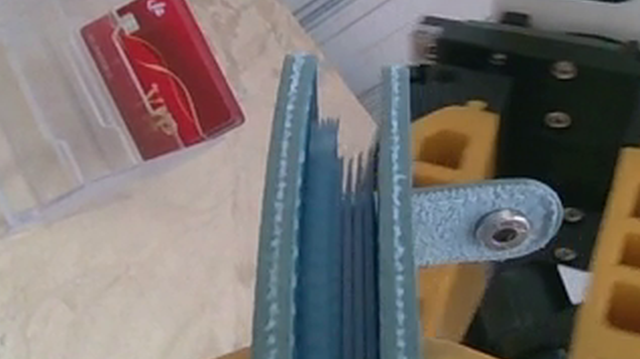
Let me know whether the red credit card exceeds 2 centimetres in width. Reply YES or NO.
YES
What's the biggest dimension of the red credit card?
8.8 centimetres
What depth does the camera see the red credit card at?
43.3 centimetres
